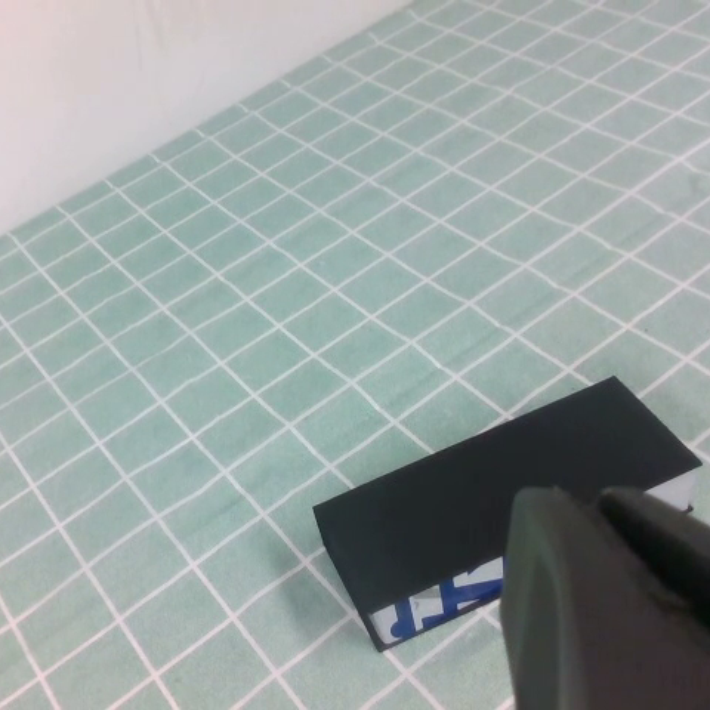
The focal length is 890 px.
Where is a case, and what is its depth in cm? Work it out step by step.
Location: (494, 479)
Edge pixels: (344, 581), (667, 430)
Span in the image = √((667 − 344)² + (581 − 430)²) = 357 px
Physical span ≈ 16.5 cm
Distance = focal length × physical span ÷ span in the image = 890 × 16.5 ÷ 357 = 41.1 cm
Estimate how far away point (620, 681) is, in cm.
6.6
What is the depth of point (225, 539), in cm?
47.0
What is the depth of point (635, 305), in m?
0.52
